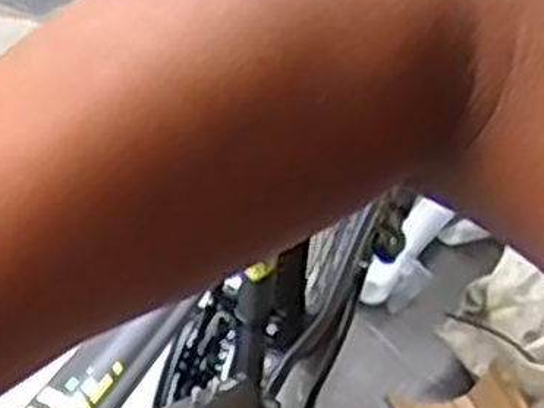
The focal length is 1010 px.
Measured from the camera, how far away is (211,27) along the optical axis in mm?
218

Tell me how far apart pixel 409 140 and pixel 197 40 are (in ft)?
0.197

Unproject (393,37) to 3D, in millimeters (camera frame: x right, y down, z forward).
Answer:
(26, -36, 236)

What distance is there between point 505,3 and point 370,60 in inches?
1.44

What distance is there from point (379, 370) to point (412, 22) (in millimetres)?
1139

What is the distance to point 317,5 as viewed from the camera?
0.754 ft

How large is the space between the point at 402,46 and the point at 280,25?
0.030 meters

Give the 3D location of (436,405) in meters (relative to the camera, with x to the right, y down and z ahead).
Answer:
(0.196, 0.246, 1.271)

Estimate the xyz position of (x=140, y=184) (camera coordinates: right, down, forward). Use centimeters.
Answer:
(-2.7, -0.4, 21.0)

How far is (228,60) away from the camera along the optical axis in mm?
216

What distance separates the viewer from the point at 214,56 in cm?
21.4

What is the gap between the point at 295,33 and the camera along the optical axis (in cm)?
22.5

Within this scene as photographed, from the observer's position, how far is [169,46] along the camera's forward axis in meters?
0.215

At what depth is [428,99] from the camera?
24.2 centimetres

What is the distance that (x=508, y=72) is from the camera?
24.6 cm

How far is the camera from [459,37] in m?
0.244

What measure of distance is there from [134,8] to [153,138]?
34 millimetres
